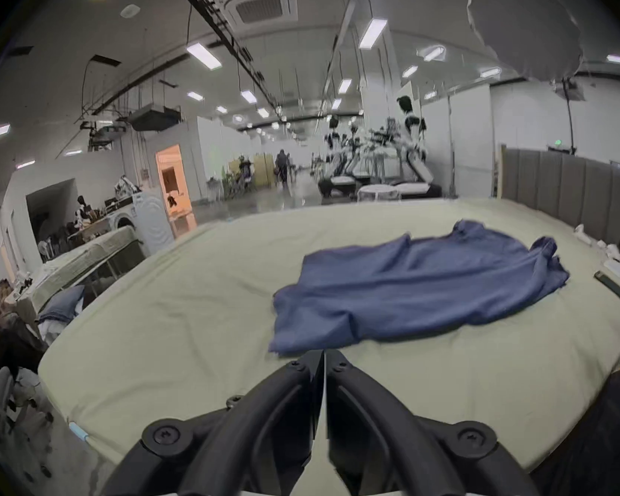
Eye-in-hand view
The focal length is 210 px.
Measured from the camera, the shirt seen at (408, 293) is 31.2 cm away.
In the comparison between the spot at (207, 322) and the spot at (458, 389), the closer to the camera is the spot at (458, 389).
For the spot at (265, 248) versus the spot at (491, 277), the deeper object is the spot at (265, 248).
